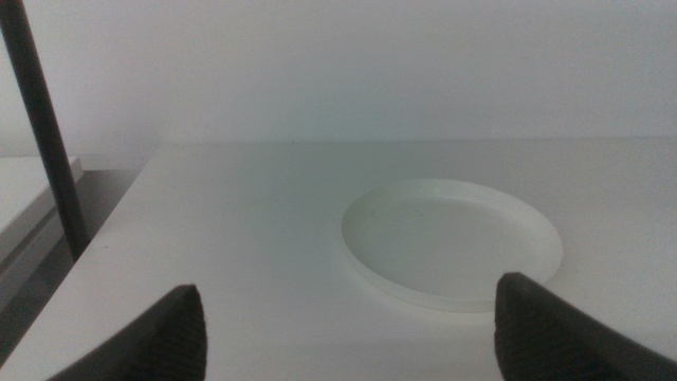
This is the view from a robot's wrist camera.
[INFO] the dark post from fingertips, gripper axes: left by 24.1 centimetres; up by 4.7 centimetres; forward by 27.7 centimetres
